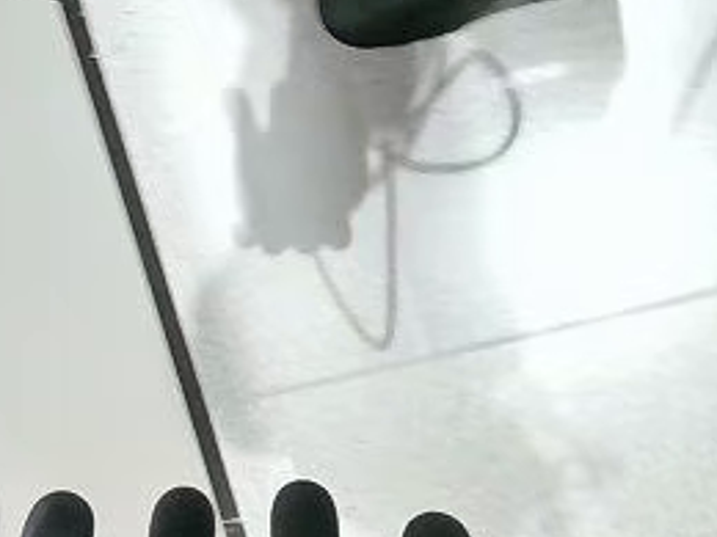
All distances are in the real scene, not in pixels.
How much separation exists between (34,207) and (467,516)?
1.224 feet

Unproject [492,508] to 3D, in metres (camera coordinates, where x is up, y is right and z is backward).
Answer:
(-0.170, 0.091, -0.622)

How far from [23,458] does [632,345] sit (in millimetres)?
406

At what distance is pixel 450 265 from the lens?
60.8 cm

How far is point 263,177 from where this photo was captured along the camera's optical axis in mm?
611

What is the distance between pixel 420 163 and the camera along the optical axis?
0.603 m

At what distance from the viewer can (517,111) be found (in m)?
0.596

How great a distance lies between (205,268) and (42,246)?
0.660 ft

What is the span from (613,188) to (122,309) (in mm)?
319

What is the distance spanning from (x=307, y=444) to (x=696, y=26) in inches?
14.09

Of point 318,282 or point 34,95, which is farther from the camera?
point 318,282

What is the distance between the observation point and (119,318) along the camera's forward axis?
492 millimetres

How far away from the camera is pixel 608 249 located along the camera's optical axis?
1.966 ft

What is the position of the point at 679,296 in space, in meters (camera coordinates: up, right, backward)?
(-0.021, 0.197, -0.598)

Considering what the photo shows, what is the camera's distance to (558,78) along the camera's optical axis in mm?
592

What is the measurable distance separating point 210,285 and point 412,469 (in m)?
0.196

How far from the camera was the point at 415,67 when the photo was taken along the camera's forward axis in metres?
0.598

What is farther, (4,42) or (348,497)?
(348,497)

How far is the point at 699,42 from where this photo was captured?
0.583 metres

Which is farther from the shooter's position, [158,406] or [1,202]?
[158,406]

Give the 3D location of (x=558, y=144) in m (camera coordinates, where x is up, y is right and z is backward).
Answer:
(0.076, 0.122, -0.595)

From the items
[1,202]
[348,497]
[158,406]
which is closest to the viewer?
[1,202]

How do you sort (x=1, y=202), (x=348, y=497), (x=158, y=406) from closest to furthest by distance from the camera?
(x=1, y=202), (x=158, y=406), (x=348, y=497)
